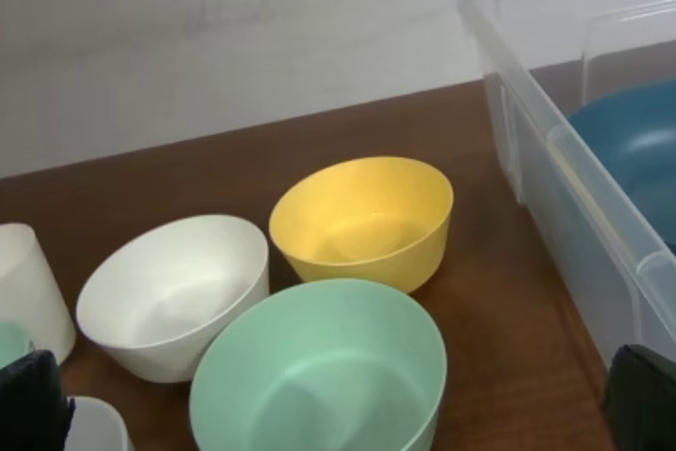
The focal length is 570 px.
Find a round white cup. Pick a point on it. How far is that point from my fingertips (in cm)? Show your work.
Where the fingertips would meet: at (337, 380), depth ≈ 9.5 cm
Round white cup: at (179, 282), depth ≈ 39.3 cm
Forward = object depth - fingertip depth = 39.3 - 9.5 = 29.8 cm
Right of the fingertips ≈ -11.3 cm
Down from the fingertips ≈ 3.7 cm
Straight-line distance = sqrt(forward^2 + right^2 + down^2) = sqrt(29.8^2 + (-11.3)^2 + 3.7^2) = 32.1 cm
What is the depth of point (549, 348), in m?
0.299
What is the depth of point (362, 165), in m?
0.414
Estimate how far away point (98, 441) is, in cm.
21.8
